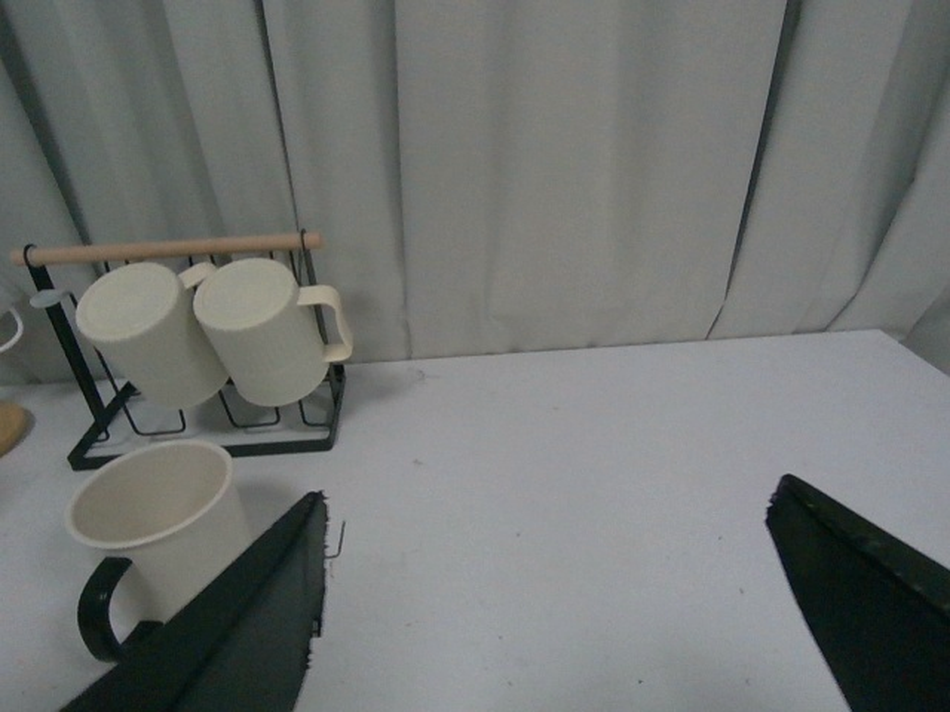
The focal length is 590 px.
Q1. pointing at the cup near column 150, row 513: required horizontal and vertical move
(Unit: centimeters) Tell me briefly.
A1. Just 23.0 centimeters to the left and 21.9 centimeters down.

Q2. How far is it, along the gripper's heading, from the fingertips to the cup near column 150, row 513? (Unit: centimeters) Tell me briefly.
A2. 21.7 centimeters more.

